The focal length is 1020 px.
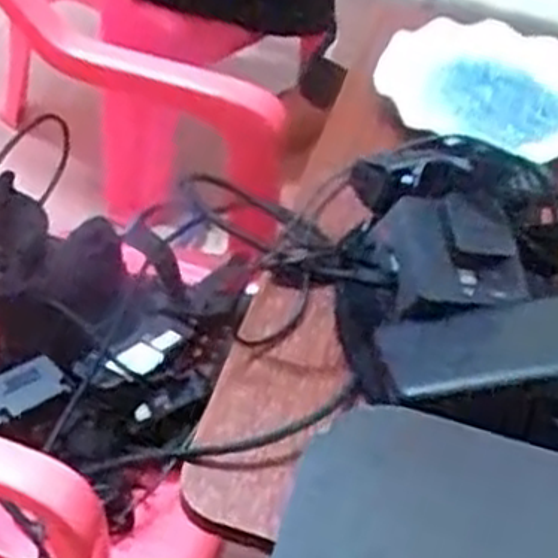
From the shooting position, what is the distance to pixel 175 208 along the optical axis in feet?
4.676

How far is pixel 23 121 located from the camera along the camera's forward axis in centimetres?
160.5

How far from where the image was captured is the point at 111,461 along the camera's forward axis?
0.805m

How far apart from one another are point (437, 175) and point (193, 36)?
0.786 meters

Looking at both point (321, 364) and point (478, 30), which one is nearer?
point (321, 364)

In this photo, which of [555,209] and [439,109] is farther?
[439,109]

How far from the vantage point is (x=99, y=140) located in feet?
5.036

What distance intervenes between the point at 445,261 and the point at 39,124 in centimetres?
111.3

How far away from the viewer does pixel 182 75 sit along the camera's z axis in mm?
922

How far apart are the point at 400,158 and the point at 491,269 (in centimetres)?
9.8

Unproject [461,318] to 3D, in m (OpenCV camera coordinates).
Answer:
(0.105, 0.023, 0.600)

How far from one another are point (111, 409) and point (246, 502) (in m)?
0.287

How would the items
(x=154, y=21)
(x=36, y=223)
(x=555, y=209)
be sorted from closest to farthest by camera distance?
(x=555, y=209), (x=36, y=223), (x=154, y=21)

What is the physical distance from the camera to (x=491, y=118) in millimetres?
846

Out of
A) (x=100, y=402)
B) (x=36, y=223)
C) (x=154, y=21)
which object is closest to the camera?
(x=100, y=402)

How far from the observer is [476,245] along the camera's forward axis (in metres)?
0.622

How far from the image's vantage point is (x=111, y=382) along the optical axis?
2.683ft

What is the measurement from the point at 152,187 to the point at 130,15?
23.4cm

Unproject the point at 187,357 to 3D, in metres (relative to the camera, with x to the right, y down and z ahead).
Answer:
(-0.077, 0.066, 0.851)

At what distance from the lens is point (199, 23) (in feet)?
4.410

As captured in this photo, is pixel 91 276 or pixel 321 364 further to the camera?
pixel 91 276

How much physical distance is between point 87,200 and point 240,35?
362mm

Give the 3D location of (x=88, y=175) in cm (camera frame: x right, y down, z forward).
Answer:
(-30.0, -16.3, 159.3)
